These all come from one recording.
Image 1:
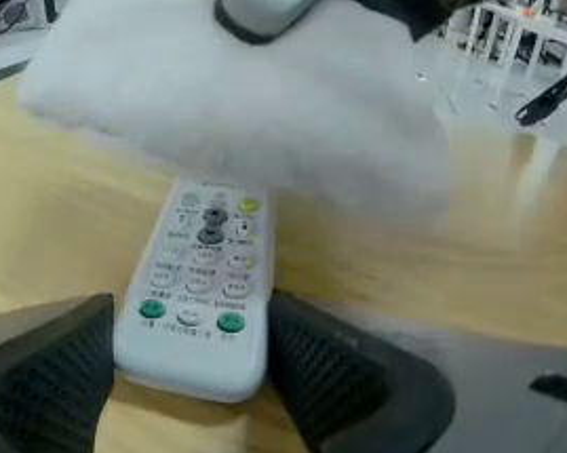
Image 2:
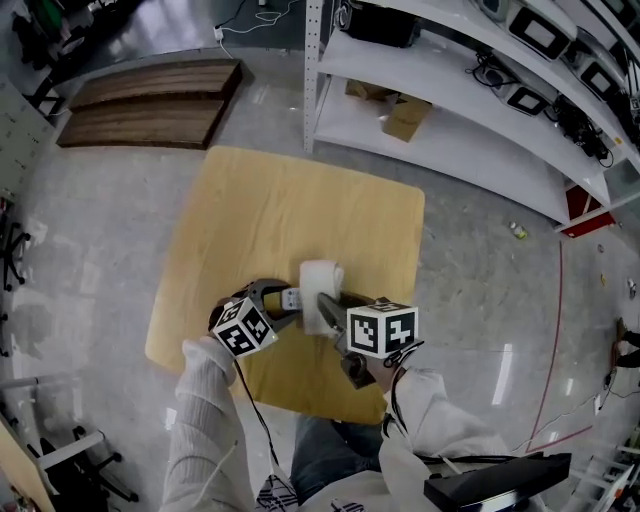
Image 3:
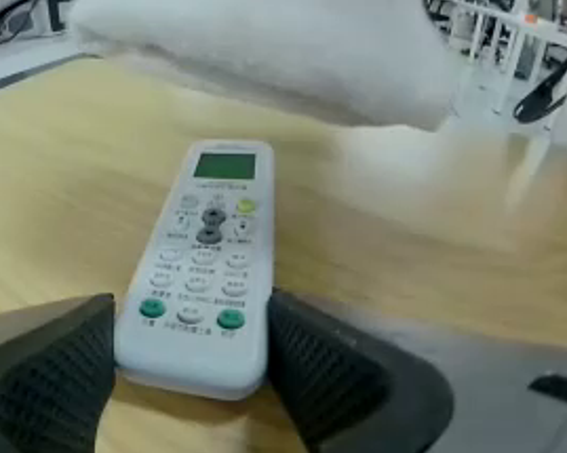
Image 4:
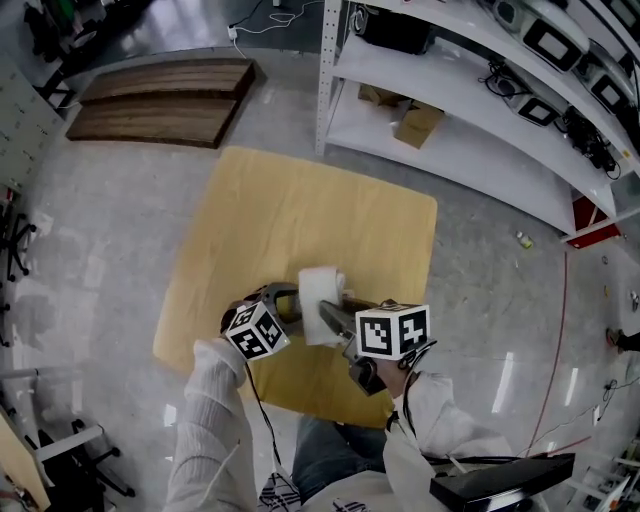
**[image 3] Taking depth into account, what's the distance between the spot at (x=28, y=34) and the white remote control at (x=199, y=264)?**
124.7 centimeters

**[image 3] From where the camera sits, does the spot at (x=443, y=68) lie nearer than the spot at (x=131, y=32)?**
no

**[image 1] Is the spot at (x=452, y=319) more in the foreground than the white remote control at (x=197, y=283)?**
no

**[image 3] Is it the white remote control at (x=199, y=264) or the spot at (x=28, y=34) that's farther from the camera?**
the spot at (x=28, y=34)

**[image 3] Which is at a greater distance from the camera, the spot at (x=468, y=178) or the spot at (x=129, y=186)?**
the spot at (x=468, y=178)

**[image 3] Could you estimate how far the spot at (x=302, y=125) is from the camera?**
24.7 centimeters

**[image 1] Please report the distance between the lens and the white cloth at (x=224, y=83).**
8.6 centimeters

